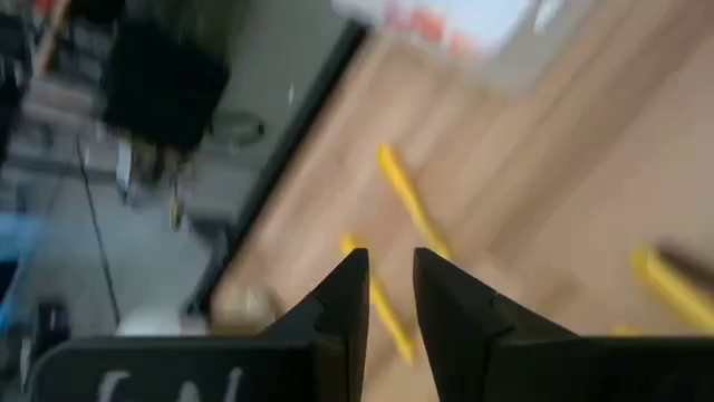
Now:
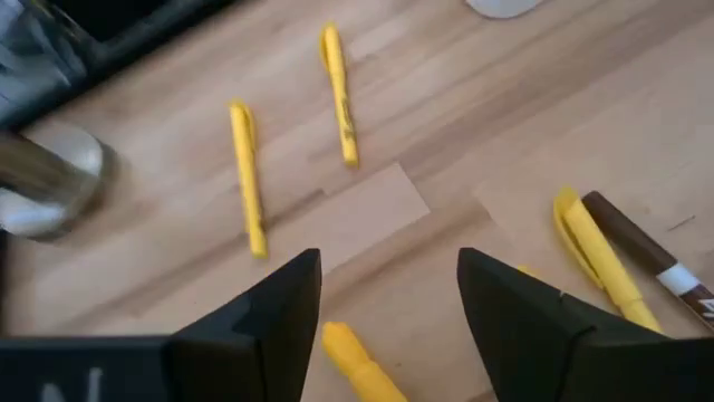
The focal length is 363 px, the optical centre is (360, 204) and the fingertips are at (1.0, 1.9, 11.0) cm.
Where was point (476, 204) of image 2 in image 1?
[564, 279]
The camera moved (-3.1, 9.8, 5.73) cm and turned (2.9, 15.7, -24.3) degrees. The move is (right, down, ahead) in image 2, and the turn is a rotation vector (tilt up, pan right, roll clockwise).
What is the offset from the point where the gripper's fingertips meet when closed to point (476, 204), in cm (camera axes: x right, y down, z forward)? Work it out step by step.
In image 1: (564, 279)
Lens distortion: small
Corrected for the turn = (564, 279) rotated by (-2.9, -15.7, 24.3) degrees = (406, 342)
Shift in y = 342 − 204 = 138 px
Pixels from centre = 342 − 204 = 138 px
Depth = (focal length × move down − pixels from centre × move ahead) / shift = (363 × 9.8 − 138 × 5.73) / 138 = (3557.4 − 790.74) / 138 = 2766.66 / 138 = 20.0 cm
Right of the camera = (x − centre x) × depth / focal length = (476 − 360) × 20.0 / 363 = 6.4 cm
Down from the camera = (y − centre y) × depth / focal length = (204 − 204) × 20.0 / 363 = 0.0 cm
Offset = (right, down, depth) − fingertips = (6.4, 0.0, 20.0) − (1.0, 1.9, 11.0) = (5.4, -1.9, 9.0) cm
Would closing now pinch that exact spot? no
